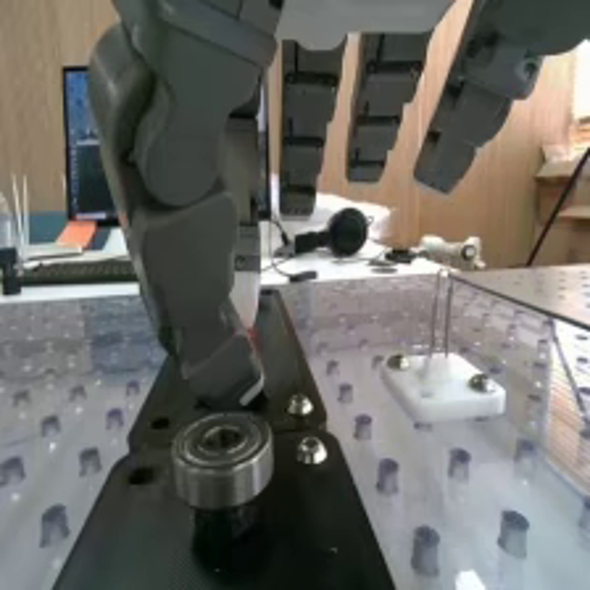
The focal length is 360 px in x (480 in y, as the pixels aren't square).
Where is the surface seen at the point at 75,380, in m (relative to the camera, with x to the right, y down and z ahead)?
(-0.113, 0.033, 0.182)

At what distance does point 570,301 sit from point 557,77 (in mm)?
3386

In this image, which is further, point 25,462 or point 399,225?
point 399,225

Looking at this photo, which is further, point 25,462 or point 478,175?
point 478,175

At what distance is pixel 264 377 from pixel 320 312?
12.7 centimetres

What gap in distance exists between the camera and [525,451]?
120 millimetres

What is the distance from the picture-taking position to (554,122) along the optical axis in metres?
2.869

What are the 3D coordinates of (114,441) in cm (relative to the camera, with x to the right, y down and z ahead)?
(-6.9, 4.2, 13.5)

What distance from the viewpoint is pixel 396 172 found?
2.678 metres

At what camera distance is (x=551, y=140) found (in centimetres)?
288.4

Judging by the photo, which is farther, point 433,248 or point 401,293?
point 433,248

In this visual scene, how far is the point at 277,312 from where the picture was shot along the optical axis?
0.806 feet

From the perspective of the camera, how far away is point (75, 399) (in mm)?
164

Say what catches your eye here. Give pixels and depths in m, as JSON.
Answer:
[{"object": "round metal bearing", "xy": [222, 459], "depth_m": 0.079}, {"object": "black plate", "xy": [314, 507], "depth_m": 0.089}, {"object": "small white block", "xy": [443, 388], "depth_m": 0.145}]

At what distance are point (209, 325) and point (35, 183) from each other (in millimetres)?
2891

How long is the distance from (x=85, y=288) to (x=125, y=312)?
52.3 centimetres

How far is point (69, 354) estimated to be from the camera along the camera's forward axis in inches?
8.46

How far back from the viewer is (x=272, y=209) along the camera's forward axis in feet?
3.458
